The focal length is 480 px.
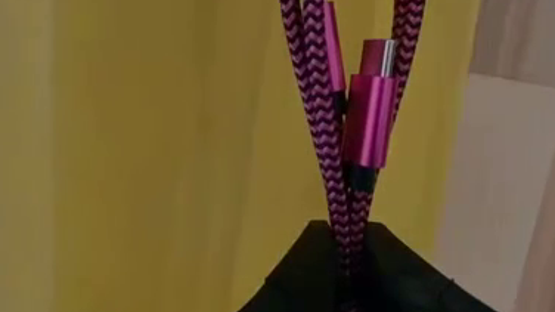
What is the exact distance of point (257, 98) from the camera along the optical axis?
0.168 m

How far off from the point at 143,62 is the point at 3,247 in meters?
0.084

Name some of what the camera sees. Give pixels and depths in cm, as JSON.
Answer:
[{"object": "metal plug", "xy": [369, 119], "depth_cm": 8.9}]

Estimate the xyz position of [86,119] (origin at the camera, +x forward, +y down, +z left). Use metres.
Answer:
(0.168, -0.013, 0.065)

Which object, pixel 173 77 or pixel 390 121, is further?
pixel 173 77

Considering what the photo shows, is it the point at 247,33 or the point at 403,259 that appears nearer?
the point at 403,259

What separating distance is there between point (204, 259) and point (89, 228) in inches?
1.68

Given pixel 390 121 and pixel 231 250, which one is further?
pixel 231 250

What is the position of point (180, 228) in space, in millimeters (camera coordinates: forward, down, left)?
(177, 26, 35)

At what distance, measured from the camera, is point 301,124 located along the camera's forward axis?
170mm

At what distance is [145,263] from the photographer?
0.179 m

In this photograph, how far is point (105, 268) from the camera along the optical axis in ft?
0.587

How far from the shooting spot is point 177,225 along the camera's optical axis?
0.176 m

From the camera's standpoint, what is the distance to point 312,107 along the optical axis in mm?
94

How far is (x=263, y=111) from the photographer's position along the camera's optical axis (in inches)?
6.65

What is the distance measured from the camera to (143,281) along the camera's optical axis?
0.591ft
